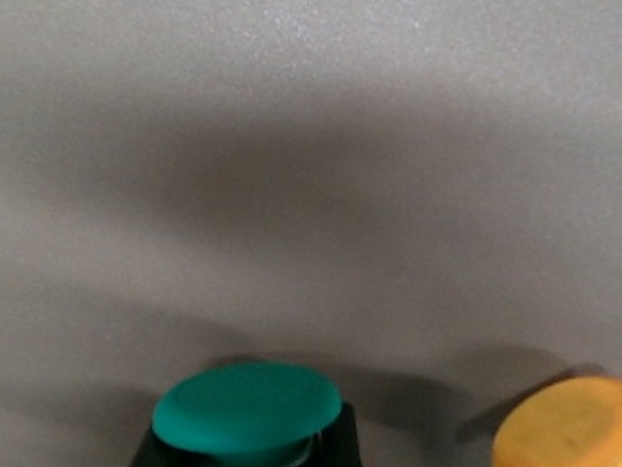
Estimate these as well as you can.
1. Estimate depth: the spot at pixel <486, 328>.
16.6 cm
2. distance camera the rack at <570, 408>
can't see any rack
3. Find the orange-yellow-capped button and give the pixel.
<582, 446>
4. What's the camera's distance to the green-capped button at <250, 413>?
13.7 cm
